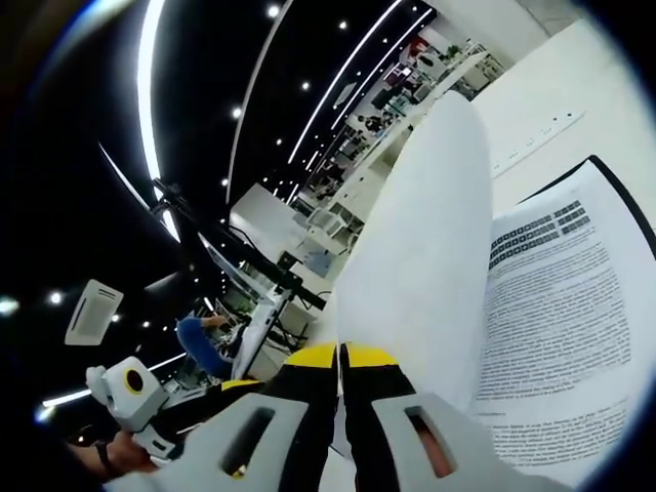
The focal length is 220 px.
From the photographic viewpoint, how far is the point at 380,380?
7.3 cm

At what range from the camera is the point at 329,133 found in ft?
17.478

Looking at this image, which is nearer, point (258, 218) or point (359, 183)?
point (359, 183)

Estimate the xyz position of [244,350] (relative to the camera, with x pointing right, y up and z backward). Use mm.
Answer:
(-262, -285, -535)

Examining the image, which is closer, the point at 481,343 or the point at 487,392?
the point at 487,392

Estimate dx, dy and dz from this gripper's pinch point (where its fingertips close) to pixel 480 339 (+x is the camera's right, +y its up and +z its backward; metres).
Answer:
(0.124, -0.017, -0.024)

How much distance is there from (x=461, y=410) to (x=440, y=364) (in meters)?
0.059

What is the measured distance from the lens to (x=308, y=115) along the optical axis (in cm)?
442.8

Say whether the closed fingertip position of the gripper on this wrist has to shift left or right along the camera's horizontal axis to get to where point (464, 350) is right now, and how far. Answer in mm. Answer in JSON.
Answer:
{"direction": "right", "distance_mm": 113}

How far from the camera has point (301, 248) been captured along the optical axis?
14.332 ft

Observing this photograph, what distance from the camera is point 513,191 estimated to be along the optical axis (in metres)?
0.215

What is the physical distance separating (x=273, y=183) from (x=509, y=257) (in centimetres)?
568.5

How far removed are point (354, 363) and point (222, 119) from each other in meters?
3.563

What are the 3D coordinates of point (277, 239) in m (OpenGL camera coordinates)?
(-1.207, 0.234, -4.336)

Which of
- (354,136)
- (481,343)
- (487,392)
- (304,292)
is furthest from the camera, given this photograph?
(354,136)

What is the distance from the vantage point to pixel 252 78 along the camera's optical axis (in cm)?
195.2

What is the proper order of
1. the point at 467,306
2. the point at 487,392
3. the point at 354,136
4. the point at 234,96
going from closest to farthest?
the point at 487,392
the point at 467,306
the point at 234,96
the point at 354,136

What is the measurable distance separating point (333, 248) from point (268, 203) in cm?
203.3

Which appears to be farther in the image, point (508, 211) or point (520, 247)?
point (508, 211)

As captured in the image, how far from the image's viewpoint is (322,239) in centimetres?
367.4

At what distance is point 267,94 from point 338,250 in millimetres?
3063

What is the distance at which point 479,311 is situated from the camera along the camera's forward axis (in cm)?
17.0

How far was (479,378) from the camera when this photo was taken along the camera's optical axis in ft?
0.406

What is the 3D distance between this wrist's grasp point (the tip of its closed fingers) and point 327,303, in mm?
489

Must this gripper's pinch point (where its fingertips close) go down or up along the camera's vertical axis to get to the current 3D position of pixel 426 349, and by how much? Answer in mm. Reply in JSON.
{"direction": "down", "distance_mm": 41}

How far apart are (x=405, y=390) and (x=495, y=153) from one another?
0.424 m

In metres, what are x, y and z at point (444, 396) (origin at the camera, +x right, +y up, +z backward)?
(0.095, -0.127, -0.140)
